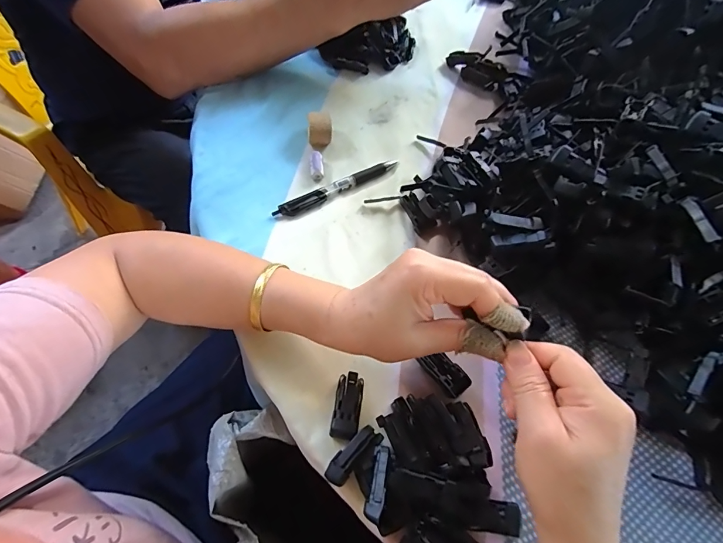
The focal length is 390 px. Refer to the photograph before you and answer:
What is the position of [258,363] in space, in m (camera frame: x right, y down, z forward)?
(-0.086, 0.076, 0.315)

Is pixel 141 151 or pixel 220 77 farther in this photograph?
pixel 141 151

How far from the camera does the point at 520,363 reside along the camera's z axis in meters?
0.231

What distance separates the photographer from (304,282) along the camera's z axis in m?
0.284

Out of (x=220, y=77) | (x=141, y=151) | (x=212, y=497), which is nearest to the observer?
(x=212, y=497)

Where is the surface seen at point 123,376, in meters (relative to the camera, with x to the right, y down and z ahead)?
(-0.657, 0.289, 1.027)

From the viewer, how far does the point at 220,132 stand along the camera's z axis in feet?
1.407

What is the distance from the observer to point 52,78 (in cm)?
76.4

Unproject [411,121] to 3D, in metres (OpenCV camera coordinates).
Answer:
(0.059, -0.180, 0.467)

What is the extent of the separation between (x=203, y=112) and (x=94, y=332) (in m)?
0.310

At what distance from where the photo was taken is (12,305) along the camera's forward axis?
0.746ft

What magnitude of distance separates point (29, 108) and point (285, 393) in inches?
45.92

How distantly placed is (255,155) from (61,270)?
0.220 meters

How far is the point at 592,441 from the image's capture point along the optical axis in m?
0.201

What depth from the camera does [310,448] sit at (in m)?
0.289

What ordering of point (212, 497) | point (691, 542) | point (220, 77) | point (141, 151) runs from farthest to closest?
1. point (141, 151)
2. point (220, 77)
3. point (212, 497)
4. point (691, 542)

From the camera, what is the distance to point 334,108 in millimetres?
462

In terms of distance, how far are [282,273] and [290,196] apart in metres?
0.128

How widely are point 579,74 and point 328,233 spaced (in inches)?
13.50

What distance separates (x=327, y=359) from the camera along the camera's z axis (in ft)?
1.038

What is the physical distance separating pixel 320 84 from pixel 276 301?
332 millimetres

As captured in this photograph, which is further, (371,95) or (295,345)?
(371,95)
